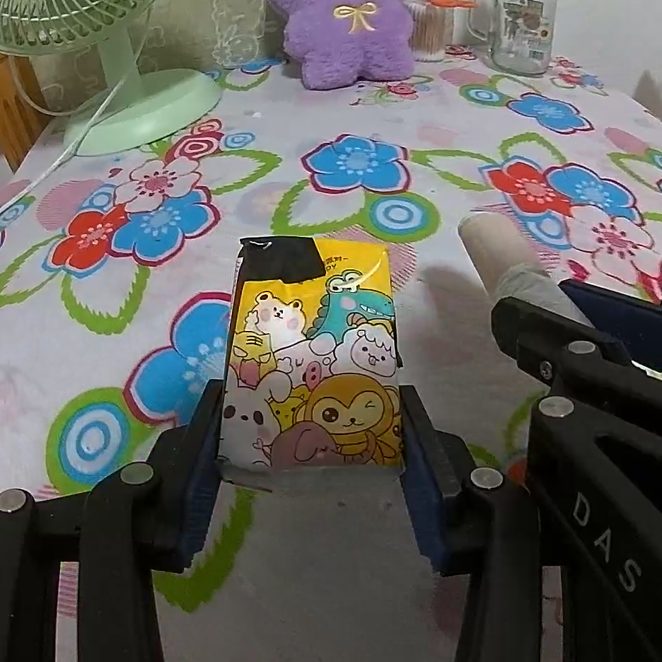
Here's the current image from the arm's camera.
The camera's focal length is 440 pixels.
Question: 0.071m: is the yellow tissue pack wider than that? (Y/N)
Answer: N

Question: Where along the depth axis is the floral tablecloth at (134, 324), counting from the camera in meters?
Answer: That's 0.212m.

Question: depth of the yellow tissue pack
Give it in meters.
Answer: It's 0.110m away.

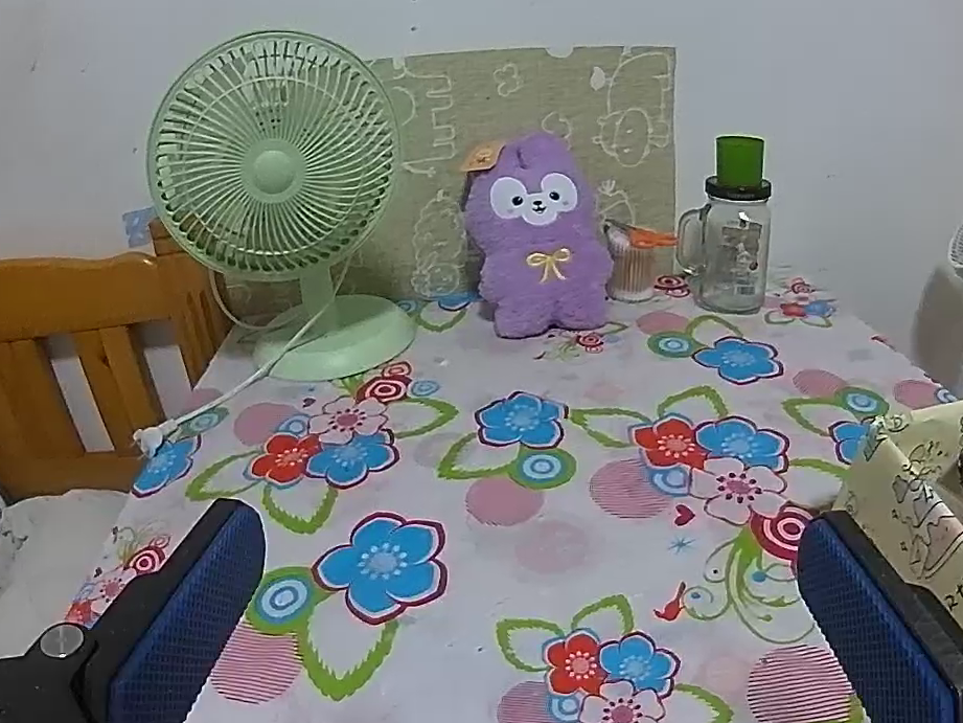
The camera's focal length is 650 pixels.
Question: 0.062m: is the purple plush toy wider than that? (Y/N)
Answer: Y

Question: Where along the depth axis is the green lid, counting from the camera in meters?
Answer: That's 0.627m.

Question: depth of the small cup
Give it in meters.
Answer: It's 0.711m away.

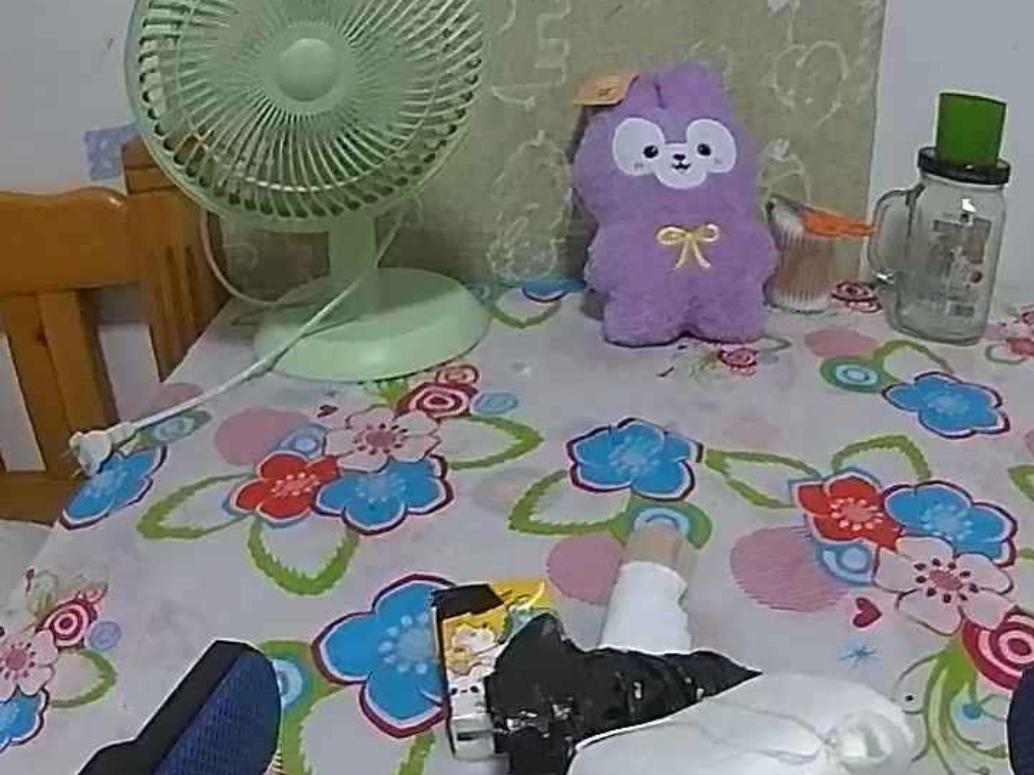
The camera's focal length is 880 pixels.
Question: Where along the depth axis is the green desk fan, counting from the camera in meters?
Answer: That's 0.444m.

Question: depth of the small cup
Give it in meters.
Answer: It's 0.675m away.

